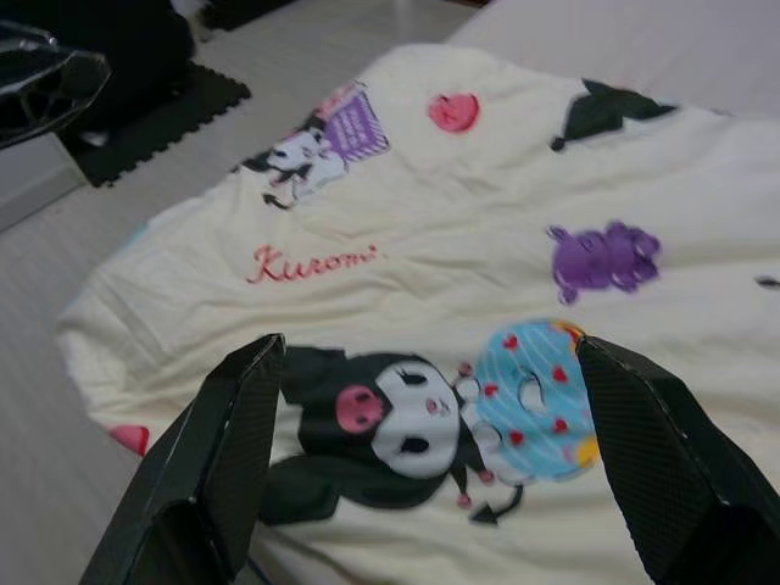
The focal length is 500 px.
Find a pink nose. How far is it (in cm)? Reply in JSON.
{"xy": [358, 407], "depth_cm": 41.6}
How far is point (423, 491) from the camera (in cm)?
38.8
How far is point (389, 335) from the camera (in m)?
0.46
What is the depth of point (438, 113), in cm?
64.4
